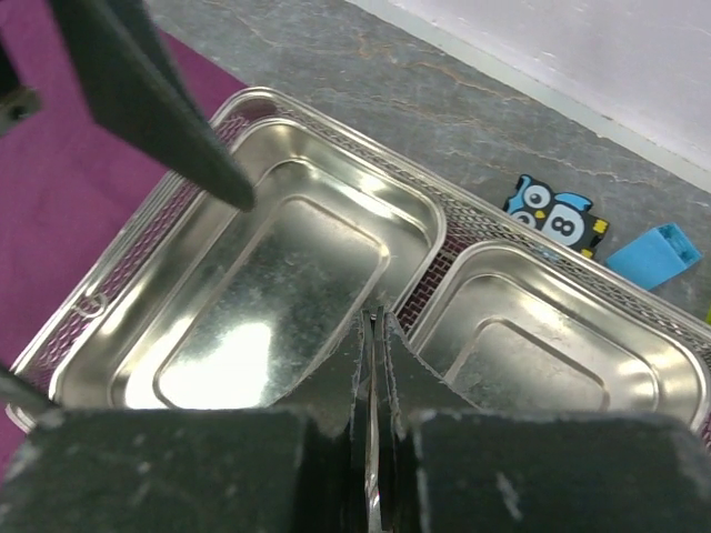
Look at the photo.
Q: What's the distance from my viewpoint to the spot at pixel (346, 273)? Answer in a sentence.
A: From the viewpoint of this photo, the spot at pixel (346, 273) is 34.2cm away.
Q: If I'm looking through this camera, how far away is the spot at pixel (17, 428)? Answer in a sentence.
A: The camera is separated from the spot at pixel (17, 428) by 34.3cm.
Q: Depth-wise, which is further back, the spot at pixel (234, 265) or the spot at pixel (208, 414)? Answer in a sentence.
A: Depth comparison of the spot at pixel (234, 265) and the spot at pixel (208, 414): the farther is the spot at pixel (234, 265).
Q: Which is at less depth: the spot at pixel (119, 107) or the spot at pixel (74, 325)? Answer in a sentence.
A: Measured from the camera, the closer of the spot at pixel (119, 107) and the spot at pixel (74, 325) is the spot at pixel (119, 107).
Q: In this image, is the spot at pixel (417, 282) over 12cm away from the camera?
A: Yes
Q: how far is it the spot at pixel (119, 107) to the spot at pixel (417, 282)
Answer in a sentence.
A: The actual distance between the spot at pixel (119, 107) and the spot at pixel (417, 282) is close to 17.8cm.
